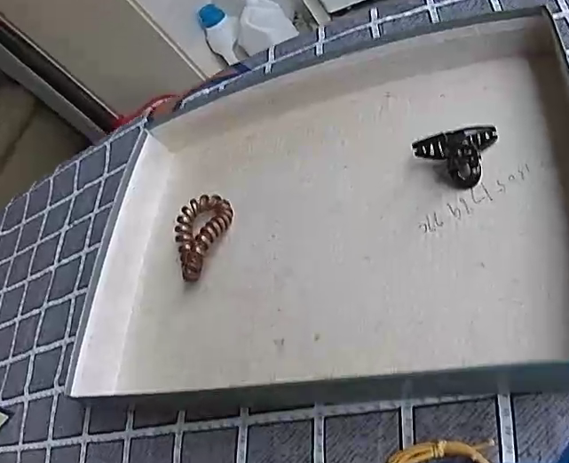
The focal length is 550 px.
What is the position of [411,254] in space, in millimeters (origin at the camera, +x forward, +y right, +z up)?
(259, 61, -10)

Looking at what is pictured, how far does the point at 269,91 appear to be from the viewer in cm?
36.2

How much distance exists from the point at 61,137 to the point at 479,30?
1.314 metres

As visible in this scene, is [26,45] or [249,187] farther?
[26,45]

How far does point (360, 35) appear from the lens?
0.379 m

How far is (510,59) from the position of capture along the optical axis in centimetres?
30.1

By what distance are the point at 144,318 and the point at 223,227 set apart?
79 mm

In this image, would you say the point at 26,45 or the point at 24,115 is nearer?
the point at 26,45

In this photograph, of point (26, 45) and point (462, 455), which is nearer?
point (462, 455)

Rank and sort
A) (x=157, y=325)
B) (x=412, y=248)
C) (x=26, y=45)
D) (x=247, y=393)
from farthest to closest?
(x=26, y=45)
(x=157, y=325)
(x=412, y=248)
(x=247, y=393)

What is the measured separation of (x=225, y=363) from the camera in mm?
284

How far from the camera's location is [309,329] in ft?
0.877

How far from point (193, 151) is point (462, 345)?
0.263 metres

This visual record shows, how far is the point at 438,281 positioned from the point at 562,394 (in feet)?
0.254

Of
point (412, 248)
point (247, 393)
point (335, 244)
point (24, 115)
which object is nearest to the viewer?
point (247, 393)

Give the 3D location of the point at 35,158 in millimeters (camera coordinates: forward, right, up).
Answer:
(1286, -626, 216)

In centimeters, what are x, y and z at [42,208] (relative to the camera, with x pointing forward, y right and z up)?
(52.2, -24.5, 3.6)

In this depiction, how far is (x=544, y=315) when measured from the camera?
20.9 cm

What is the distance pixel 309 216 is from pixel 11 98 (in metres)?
1.226

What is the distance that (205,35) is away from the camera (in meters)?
1.360

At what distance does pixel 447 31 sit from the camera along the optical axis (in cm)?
30.0

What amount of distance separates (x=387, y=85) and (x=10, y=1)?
1.018 meters

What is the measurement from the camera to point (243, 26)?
4.178 feet
